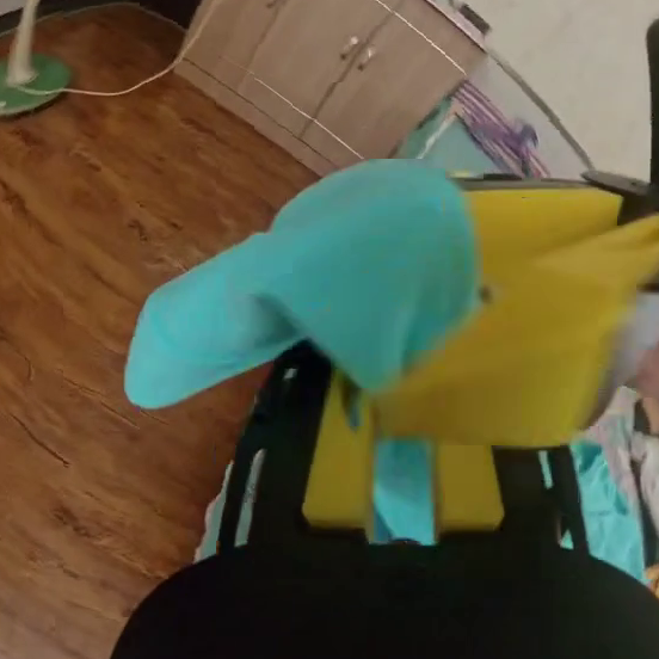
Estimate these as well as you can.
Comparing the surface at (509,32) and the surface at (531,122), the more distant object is the surface at (531,122).
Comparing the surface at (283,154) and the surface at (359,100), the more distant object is the surface at (283,154).
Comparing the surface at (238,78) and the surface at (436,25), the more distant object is the surface at (238,78).
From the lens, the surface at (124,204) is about 94.4 centimetres away.
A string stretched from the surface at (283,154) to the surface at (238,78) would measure 40.6 centimetres.
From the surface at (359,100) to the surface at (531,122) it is 80.0 centimetres.
